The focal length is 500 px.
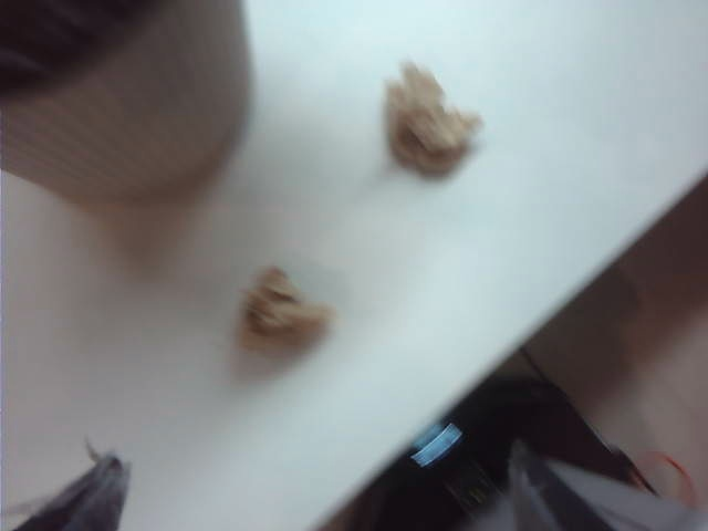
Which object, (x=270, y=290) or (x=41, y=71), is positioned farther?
(x=270, y=290)

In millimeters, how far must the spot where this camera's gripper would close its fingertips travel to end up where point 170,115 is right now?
223

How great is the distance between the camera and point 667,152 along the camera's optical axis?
40.9 centimetres

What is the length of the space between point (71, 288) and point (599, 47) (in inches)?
17.64

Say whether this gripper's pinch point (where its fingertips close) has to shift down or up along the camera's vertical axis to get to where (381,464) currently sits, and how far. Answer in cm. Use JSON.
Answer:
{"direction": "down", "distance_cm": 10.1}

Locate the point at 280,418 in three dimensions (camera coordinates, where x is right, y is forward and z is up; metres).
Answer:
(-0.058, 0.352, -0.106)

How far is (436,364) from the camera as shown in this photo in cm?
36.8

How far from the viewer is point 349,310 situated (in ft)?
1.204

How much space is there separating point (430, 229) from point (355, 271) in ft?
0.217

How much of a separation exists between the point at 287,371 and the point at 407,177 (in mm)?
170

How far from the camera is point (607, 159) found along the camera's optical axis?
1.322 ft

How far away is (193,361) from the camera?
35.2 centimetres

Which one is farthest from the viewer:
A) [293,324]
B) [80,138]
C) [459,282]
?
[459,282]

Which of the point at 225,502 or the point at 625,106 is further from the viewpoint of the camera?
the point at 625,106

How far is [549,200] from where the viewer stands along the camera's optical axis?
0.394 m

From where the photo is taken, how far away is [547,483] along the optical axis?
0.268 feet

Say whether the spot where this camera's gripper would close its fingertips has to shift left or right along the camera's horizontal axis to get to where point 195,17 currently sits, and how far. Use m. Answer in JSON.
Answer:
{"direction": "left", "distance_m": 0.061}

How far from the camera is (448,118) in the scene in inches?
14.61

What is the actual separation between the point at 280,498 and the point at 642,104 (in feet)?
1.354

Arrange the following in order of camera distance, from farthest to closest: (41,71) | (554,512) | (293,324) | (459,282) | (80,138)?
(459,282) > (293,324) > (80,138) > (41,71) > (554,512)

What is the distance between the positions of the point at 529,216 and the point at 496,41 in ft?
0.480

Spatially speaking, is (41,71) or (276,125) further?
(276,125)

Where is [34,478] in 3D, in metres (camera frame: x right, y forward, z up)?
(-0.217, 0.331, -0.140)

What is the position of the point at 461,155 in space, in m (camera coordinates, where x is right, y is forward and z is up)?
(0.077, 0.393, 0.087)

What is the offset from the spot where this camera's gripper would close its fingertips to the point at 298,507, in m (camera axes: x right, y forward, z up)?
(-0.035, 0.250, -0.127)

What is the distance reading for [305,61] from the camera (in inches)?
15.45

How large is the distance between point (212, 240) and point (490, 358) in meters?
0.222
